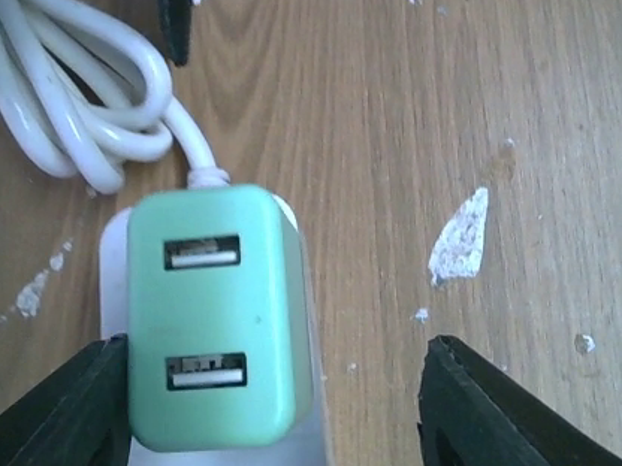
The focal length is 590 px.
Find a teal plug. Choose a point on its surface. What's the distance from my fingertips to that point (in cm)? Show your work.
Where the fingertips would meet: pixel (274, 376), depth ≈ 9.5 cm
Teal plug: pixel (220, 360), depth ≈ 8.7 cm
Ahead = object depth - fingertip depth = 8.7 - 9.5 = -0.8 cm
Right of the fingertips ≈ -0.8 cm
Down from the fingertips ≈ -0.5 cm
Distance = √(ahead² + right² + down²) = √((-0.8)² + (-0.8)² + (-0.5)²) = 1.2 cm
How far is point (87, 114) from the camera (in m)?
0.16
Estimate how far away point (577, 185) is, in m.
0.16
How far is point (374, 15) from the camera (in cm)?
18.6
